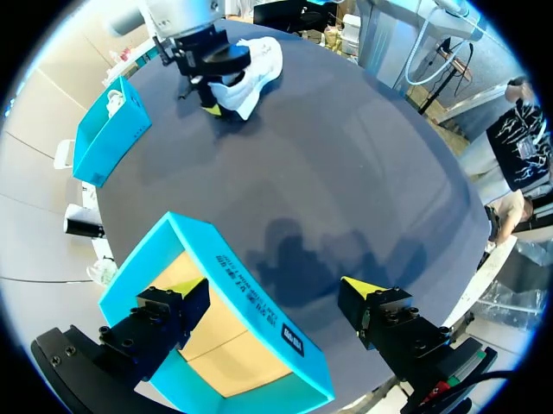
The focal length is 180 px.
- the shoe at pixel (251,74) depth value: 309 mm
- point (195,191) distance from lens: 375 mm
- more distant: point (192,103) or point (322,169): point (192,103)
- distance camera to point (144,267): 265 mm
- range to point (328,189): 349 mm
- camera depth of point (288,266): 329 mm
